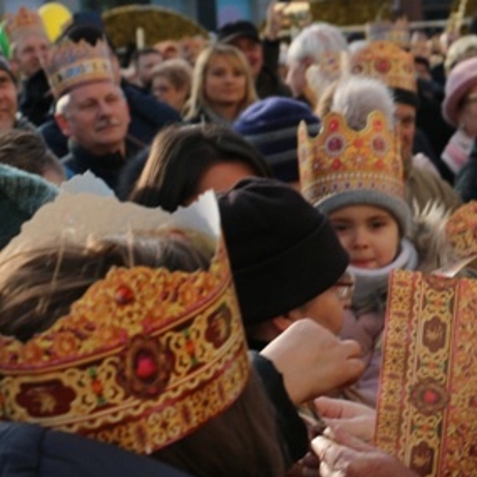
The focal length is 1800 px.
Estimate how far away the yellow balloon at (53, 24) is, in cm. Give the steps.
Edge pixels: (43, 4), (57, 39)
Physical size ≈ 28.6 cm
Size in pixels = sqrt((57 - 43)^2 + (39 - 4)^2) = 38 px
Depth = focal length * physical size / size in pixels = 1800 * 28.6 / 38 = 1354.7 cm
